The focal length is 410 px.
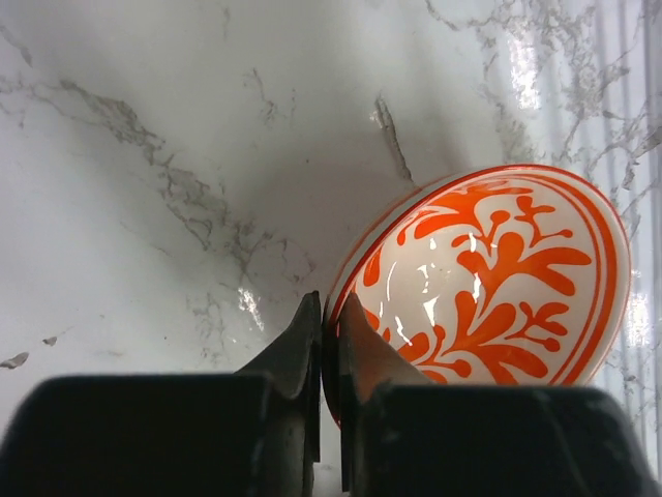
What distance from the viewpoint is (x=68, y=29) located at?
0.125 metres

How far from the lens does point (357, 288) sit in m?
0.162

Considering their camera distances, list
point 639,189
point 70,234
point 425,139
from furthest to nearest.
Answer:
point 639,189
point 425,139
point 70,234

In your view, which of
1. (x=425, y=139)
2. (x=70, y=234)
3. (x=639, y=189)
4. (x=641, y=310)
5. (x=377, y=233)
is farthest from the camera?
(x=641, y=310)

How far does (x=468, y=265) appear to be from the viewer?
17.6cm

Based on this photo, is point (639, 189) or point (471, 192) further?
point (639, 189)

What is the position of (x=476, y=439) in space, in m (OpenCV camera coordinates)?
(0.011, 0.015, 0.031)

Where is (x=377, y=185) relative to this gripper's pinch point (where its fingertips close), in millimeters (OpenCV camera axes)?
(18, -45, 19)

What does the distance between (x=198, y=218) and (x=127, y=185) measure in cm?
2.7

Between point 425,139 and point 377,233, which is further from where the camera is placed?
point 425,139

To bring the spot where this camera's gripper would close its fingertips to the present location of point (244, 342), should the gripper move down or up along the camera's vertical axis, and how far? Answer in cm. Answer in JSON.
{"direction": "down", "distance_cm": 2.2}

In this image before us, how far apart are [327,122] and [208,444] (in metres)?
0.139

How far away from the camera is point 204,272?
163 mm

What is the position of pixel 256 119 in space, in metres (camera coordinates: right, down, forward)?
(-0.030, -0.048, 0.148)

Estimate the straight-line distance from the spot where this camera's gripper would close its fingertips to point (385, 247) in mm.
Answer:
31

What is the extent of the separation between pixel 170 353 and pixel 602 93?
0.222 metres

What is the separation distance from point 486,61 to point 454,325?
11.2 cm

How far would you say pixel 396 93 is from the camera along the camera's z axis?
0.158m

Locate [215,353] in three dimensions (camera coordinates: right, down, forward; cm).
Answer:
(-5.3, 4.5, 17.7)

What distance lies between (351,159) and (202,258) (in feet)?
0.233

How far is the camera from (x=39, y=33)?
0.405ft

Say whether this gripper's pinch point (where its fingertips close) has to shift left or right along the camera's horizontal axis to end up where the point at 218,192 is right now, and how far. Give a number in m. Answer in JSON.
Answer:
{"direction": "left", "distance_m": 0.043}

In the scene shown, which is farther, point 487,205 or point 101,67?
point 487,205

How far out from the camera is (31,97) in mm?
128

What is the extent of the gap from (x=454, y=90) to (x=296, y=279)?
10.1cm

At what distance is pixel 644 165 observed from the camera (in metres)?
0.201

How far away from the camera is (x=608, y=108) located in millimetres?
184
